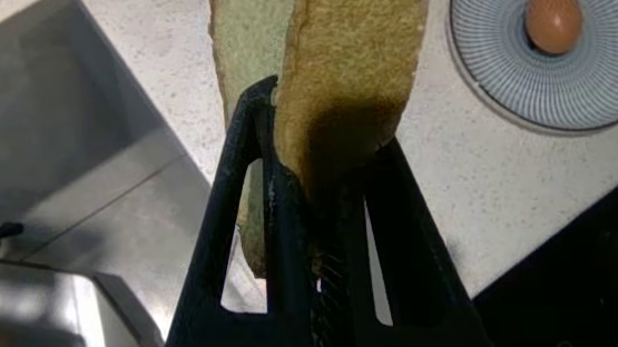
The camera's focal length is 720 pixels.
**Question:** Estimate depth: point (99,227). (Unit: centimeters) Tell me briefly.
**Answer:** Point (99,227) sits 134 cm from the camera.

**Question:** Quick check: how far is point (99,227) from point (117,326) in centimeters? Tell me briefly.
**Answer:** From point (99,227) to point (117,326) it is 27 cm.

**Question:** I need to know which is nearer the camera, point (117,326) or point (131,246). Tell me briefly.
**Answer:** In the depth comparison of point (117,326) and point (131,246), the closer one is point (117,326).

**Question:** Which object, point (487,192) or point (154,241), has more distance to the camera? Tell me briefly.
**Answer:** Out of point (487,192) and point (154,241), the one further from the camera is point (154,241).

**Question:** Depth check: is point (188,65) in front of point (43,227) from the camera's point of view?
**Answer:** Yes.

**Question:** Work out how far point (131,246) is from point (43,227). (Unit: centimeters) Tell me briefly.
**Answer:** distance from point (131,246) to point (43,227) is roughly 17 cm

